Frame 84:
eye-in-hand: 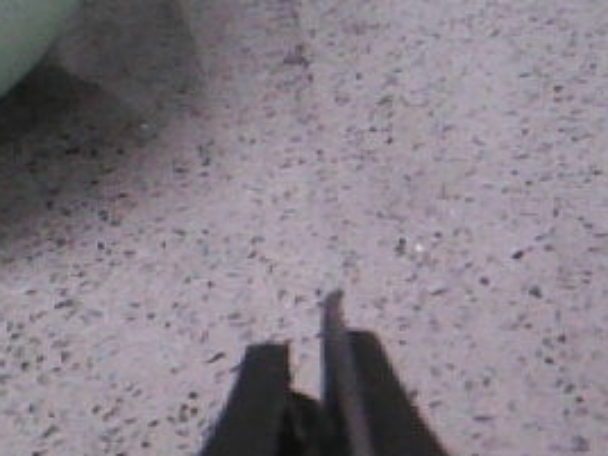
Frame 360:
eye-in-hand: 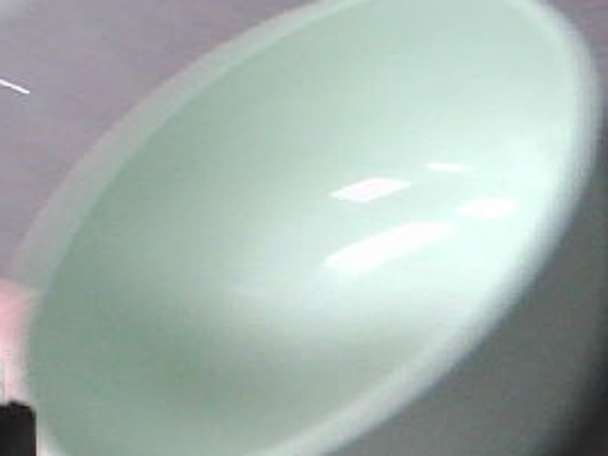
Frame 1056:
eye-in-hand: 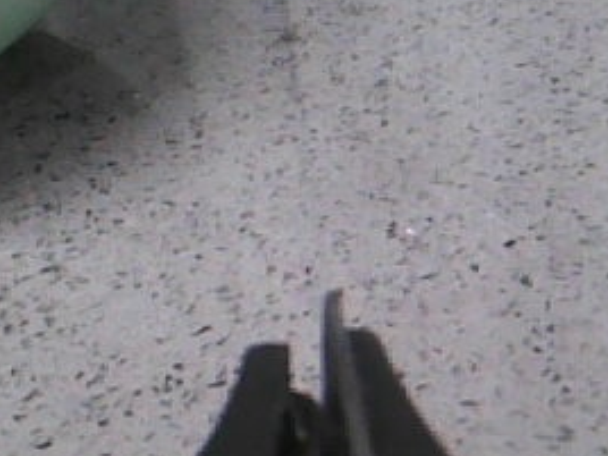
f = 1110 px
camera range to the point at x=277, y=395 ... 10 centimeters
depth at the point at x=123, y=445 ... 20 centimeters
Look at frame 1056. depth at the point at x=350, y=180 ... 25 centimeters
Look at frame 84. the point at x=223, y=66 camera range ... 31 centimeters
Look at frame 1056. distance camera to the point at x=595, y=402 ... 19 centimeters
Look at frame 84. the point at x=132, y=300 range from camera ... 24 centimeters
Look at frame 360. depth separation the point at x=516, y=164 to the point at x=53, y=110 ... 34 centimeters
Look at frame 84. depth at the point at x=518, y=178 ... 25 centimeters
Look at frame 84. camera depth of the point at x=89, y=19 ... 35 centimeters
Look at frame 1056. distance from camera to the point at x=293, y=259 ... 23 centimeters
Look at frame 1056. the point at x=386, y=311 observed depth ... 21 centimeters
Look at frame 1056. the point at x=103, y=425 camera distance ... 20 centimeters
